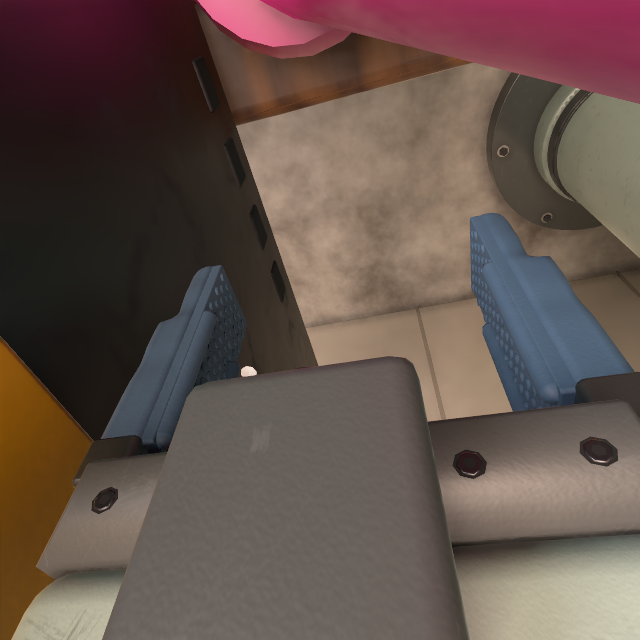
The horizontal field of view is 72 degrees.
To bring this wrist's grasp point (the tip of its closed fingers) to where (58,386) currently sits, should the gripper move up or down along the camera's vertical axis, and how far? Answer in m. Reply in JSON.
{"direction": "down", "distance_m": 0.034}

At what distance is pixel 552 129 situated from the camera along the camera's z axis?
0.909m

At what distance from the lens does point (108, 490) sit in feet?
0.252

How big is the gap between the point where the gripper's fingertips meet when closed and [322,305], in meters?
1.169

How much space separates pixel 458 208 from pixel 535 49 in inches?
46.01

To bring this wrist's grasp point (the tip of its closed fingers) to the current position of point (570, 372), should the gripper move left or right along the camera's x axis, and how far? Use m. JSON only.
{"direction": "right", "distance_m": 0.039}

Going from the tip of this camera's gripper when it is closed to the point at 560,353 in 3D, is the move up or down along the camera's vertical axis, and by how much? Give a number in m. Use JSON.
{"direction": "down", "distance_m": 0.023}

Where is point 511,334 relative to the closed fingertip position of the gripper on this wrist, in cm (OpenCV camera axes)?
(3.4, 1.9, -5.6)

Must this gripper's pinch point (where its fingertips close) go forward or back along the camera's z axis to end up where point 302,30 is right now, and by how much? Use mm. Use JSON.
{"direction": "forward", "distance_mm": 59}

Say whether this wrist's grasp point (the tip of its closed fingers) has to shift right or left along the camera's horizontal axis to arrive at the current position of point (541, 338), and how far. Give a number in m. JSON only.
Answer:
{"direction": "right", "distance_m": 0.038}

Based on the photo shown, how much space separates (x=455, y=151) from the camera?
103.9 centimetres

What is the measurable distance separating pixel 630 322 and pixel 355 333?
0.687 m

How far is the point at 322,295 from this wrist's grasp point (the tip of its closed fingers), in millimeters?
1147

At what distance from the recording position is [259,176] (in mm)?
1092

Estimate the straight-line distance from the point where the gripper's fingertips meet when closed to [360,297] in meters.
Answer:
1.152

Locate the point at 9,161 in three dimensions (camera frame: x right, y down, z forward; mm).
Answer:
(-82, -42, 115)

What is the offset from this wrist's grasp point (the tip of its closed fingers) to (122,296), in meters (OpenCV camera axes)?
(-0.079, 0.008, -0.004)

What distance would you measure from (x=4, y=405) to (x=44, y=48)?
4.36 inches

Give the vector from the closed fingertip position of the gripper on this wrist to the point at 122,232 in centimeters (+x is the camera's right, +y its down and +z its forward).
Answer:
(-8.2, -1.6, 0.3)

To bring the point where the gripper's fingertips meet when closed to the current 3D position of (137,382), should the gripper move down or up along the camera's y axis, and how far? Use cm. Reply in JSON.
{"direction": "down", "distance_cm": 3.2}
